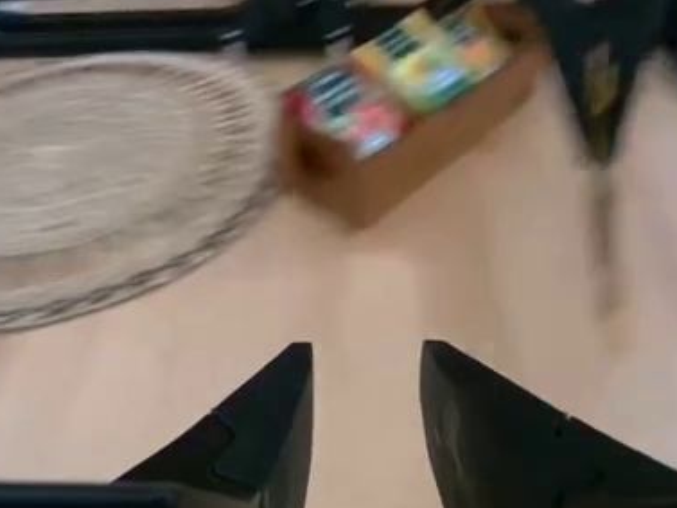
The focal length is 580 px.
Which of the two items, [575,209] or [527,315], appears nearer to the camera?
[527,315]

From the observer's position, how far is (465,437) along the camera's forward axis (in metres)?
0.083

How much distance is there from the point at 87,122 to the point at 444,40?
308 mm

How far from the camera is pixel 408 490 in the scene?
26.0cm

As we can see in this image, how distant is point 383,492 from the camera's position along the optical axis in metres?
0.259

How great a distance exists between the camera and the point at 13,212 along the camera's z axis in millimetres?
407

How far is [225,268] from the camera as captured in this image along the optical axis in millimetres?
368

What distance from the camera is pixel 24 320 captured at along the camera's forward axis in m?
0.332

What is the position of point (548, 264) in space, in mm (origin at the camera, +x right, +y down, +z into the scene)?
(127, 7, 363)

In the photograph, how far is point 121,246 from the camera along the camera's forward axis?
1.241 feet

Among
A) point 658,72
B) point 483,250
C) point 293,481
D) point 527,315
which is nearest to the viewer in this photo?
point 293,481

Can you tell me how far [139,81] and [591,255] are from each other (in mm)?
430

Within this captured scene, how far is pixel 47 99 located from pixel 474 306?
0.437 meters

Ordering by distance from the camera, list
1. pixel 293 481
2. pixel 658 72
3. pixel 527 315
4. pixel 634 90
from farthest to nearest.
pixel 658 72 → pixel 527 315 → pixel 634 90 → pixel 293 481

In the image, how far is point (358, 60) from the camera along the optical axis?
421mm

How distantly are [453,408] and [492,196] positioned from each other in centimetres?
34.4

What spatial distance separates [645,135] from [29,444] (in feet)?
1.548

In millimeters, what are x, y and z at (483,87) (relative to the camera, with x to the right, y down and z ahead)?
(106, -123, 440)

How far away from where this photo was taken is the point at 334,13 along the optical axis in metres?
0.590

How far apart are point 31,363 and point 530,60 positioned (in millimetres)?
427

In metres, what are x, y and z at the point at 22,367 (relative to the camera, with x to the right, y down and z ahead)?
(-0.177, 0.063, 0.312)

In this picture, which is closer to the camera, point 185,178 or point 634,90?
point 634,90

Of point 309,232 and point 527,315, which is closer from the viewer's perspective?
point 527,315
